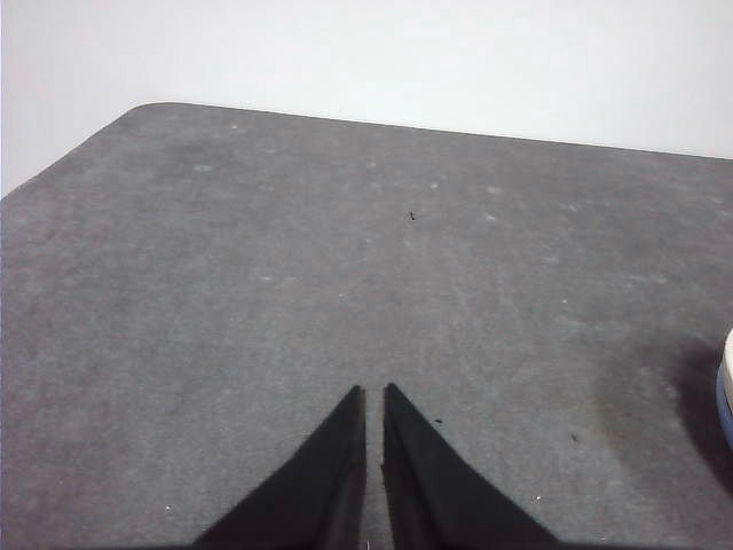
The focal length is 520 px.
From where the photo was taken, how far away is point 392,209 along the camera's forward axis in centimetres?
48.8

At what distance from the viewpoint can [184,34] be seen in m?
0.645

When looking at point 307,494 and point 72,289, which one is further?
point 72,289

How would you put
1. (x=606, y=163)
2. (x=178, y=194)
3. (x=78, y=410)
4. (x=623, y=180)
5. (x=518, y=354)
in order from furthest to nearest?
1. (x=606, y=163)
2. (x=623, y=180)
3. (x=178, y=194)
4. (x=518, y=354)
5. (x=78, y=410)

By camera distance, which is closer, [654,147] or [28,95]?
[28,95]

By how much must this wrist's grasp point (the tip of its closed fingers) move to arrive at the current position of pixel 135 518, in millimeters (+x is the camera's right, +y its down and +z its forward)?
(-99, 70, 91)

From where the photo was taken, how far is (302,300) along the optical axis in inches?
13.85

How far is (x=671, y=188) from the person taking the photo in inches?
24.10

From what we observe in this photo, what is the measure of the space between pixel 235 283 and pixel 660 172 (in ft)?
1.837

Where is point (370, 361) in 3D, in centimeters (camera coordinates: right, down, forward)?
(-0.3, 5.1, 30.9)

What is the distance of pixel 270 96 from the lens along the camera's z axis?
68.8cm

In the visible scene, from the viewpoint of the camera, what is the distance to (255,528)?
70mm

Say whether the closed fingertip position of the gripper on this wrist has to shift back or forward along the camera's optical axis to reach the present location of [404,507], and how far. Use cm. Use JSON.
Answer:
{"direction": "back", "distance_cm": 3.4}

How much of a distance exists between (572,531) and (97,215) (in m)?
0.397

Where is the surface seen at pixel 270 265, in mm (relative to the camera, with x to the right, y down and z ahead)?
(-77, -8, 385)

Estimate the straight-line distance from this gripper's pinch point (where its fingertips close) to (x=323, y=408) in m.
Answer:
0.159

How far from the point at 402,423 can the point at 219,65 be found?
0.670m

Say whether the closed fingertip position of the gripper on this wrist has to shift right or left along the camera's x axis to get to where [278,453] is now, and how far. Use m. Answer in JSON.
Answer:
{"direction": "left", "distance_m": 0.047}

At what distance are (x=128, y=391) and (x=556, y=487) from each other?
8.59 inches

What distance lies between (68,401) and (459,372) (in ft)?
0.684

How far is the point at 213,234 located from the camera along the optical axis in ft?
1.359

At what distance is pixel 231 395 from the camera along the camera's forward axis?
27.5 centimetres

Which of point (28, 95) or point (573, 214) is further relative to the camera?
point (28, 95)

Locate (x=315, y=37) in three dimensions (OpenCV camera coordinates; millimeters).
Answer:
(-74, -296, 649)

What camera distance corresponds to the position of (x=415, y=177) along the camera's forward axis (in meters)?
0.566

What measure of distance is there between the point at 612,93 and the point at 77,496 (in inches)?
28.74

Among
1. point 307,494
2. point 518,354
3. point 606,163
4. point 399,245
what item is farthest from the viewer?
point 606,163
